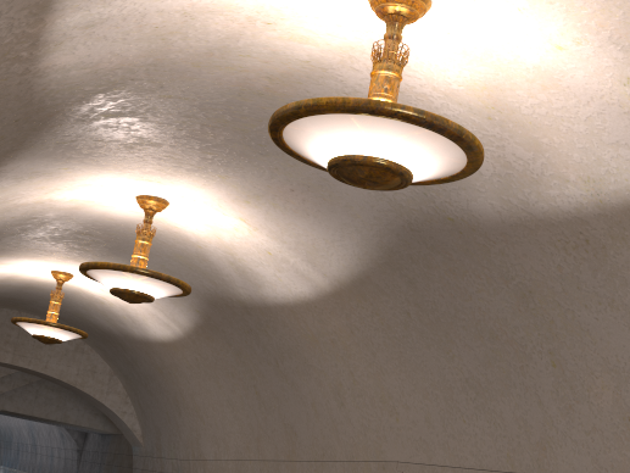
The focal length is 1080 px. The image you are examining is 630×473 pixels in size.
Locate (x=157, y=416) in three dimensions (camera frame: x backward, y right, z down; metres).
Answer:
(-17.46, -2.57, 2.94)

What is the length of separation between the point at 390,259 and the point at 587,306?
1.96 metres

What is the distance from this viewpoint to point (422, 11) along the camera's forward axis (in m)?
5.21

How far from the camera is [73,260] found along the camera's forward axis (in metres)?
13.0

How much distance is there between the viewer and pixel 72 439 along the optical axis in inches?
979

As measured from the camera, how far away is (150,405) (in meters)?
17.7

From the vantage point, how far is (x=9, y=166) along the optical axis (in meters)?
7.85

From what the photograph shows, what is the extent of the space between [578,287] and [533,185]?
2.59 ft

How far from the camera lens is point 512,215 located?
685 centimetres

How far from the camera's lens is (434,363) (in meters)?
8.85

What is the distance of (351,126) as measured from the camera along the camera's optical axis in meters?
4.73

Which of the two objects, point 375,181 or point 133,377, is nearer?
point 375,181

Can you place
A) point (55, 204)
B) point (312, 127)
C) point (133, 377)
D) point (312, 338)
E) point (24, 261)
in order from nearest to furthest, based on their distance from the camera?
point (312, 127), point (55, 204), point (312, 338), point (24, 261), point (133, 377)

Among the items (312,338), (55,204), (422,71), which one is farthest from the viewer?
(312,338)

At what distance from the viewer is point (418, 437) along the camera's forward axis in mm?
9461

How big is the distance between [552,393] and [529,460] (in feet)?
2.28

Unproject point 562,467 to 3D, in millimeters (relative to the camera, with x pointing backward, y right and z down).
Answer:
(-7604, 1721, 1612)

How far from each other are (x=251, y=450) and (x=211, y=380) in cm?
120

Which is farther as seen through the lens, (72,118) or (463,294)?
(463,294)

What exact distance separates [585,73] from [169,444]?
12962mm

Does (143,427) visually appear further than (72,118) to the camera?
Yes

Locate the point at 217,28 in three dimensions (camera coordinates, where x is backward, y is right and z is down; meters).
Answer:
(-5.67, -0.51, -1.09)

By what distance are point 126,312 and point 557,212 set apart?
9.55 m
